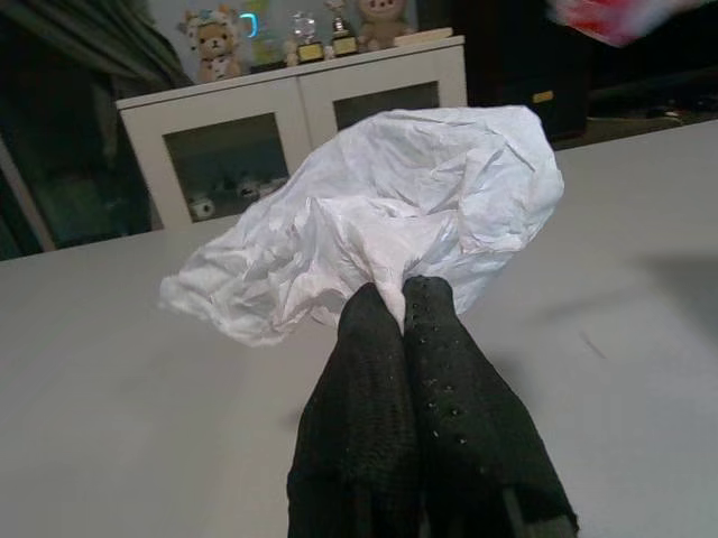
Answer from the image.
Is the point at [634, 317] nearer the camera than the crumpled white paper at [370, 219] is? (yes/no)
no
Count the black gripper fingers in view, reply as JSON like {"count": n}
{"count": 2}
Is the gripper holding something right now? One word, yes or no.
Yes
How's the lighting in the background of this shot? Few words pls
dim, mostly in shadow
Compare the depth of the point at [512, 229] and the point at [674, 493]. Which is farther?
the point at [674, 493]
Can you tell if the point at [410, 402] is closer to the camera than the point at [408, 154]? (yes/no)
yes
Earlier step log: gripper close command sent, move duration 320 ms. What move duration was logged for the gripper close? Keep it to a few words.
320 ms
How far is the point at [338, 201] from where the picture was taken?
128 millimeters
